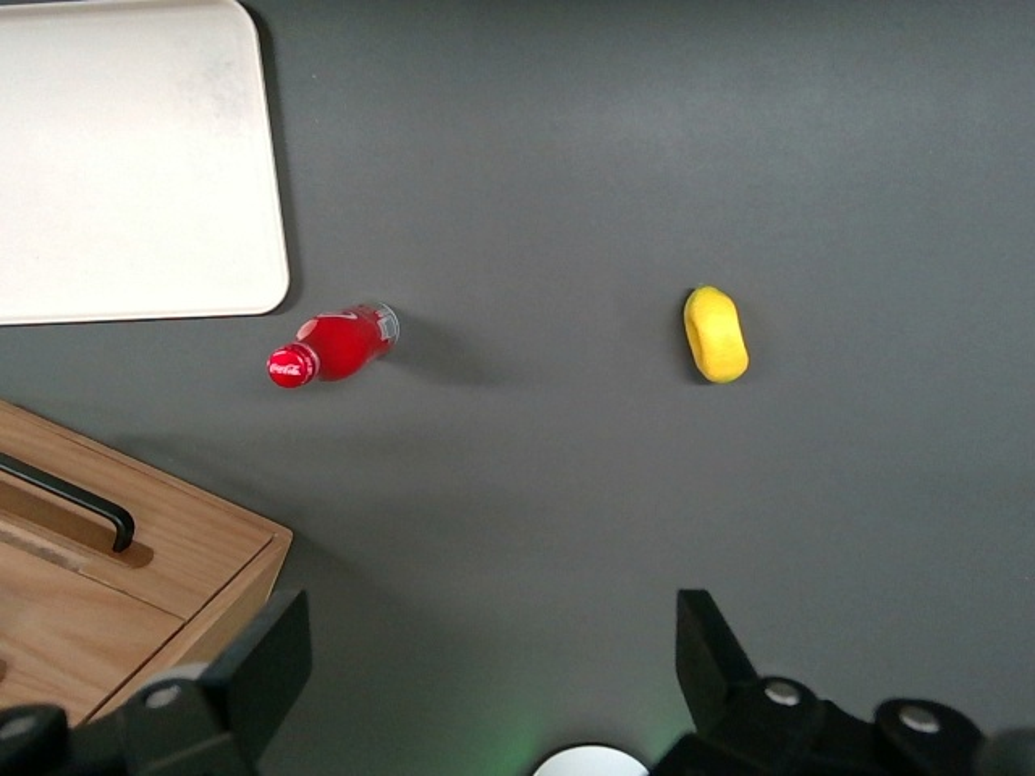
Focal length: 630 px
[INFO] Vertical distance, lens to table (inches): 22.6
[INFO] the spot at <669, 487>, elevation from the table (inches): 0.0
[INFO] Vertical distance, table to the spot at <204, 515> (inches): 1.6
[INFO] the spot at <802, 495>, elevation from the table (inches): 0.0
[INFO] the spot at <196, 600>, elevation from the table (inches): 5.4
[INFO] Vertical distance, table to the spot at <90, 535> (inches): 4.7
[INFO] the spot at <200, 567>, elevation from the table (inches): 4.1
